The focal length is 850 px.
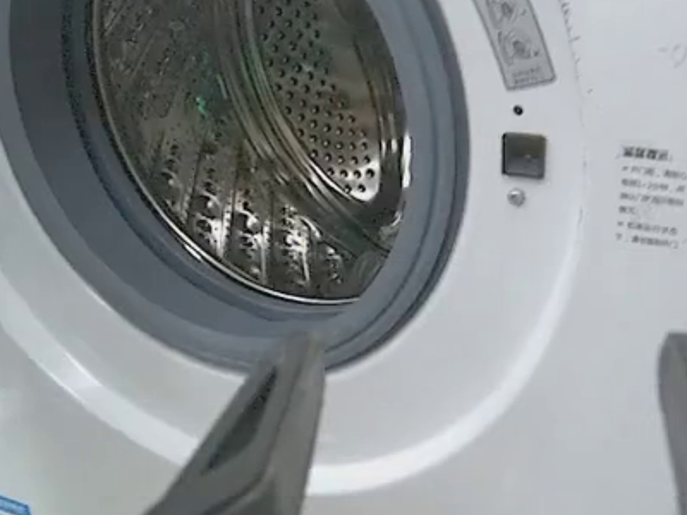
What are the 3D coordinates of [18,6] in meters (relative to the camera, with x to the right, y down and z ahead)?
(-0.196, -0.153, 0.559)

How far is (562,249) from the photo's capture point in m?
0.41

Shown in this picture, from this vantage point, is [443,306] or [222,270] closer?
[443,306]

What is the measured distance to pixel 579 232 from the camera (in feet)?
1.28

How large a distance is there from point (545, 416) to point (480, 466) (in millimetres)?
58

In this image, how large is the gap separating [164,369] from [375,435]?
0.17 m

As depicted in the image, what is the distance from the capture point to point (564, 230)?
410 millimetres

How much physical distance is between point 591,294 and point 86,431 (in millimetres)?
414

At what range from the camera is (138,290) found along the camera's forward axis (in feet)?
1.97

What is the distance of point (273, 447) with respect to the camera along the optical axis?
9.3cm

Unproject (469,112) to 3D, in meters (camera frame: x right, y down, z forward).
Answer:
(0.063, -0.072, 0.420)

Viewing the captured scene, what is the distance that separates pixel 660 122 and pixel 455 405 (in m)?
0.21

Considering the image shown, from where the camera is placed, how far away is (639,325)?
15.31 inches

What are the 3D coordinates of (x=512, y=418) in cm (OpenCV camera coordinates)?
(9.2, 8.7, 44.8)

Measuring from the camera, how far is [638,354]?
39.6 cm

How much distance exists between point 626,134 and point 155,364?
0.38m

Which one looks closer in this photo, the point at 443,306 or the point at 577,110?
the point at 577,110

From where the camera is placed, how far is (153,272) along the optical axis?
61.8 cm

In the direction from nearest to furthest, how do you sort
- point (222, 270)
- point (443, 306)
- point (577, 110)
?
point (577, 110) < point (443, 306) < point (222, 270)

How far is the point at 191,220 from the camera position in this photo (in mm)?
664

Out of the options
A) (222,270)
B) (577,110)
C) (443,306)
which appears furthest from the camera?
(222,270)

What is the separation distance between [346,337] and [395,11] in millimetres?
194
